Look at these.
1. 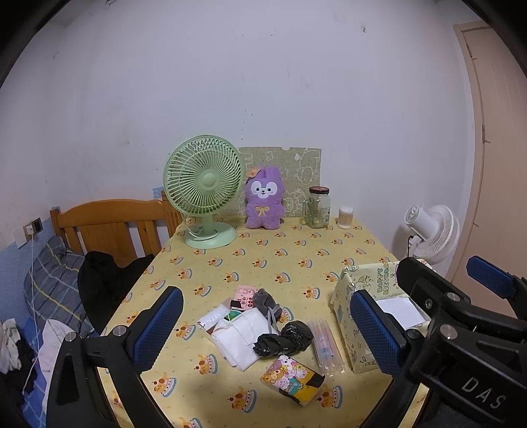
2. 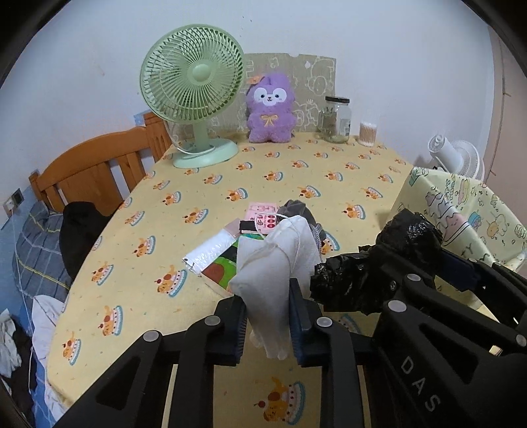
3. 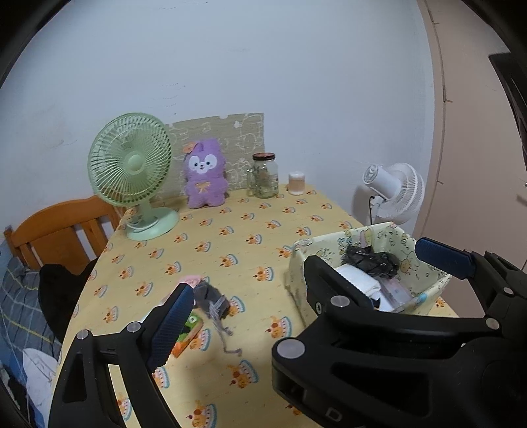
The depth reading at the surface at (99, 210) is 578 millimeters.
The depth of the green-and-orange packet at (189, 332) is 240 millimeters.
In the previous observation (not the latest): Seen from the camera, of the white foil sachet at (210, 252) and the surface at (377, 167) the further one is the surface at (377, 167).
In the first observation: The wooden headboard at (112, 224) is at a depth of 769 millimeters.
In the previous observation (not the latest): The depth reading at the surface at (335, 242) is 239 millimeters.
